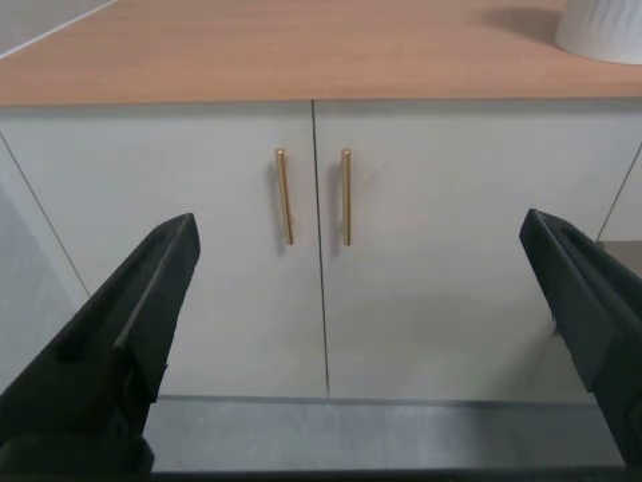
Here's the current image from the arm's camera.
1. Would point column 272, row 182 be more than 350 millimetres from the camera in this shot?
yes
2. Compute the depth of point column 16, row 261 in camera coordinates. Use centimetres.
63.7 centimetres
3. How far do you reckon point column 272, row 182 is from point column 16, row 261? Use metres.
0.396 metres
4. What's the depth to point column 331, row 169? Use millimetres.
566 millimetres
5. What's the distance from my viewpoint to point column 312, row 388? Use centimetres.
92.0 centimetres
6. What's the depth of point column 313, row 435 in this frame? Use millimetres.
998 millimetres
